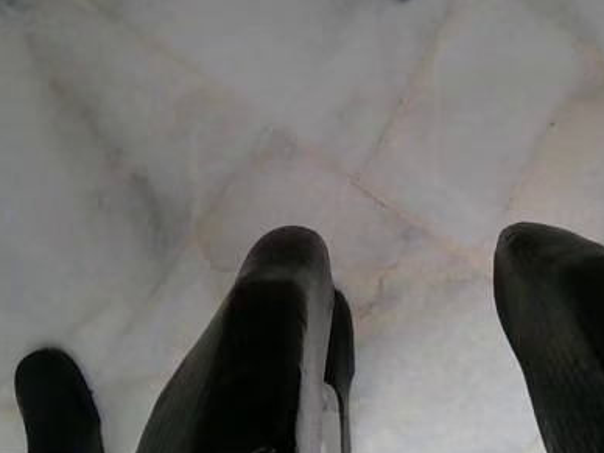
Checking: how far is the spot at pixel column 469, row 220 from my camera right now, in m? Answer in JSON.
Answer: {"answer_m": 0.631}
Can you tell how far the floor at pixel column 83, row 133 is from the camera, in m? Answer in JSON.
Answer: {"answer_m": 0.687}
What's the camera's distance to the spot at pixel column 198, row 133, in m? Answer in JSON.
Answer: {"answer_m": 0.671}
